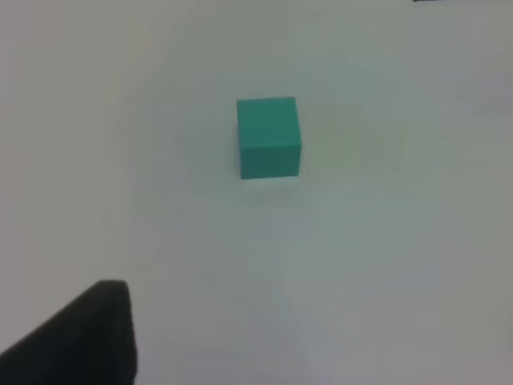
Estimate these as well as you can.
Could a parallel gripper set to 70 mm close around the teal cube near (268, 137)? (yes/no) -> yes
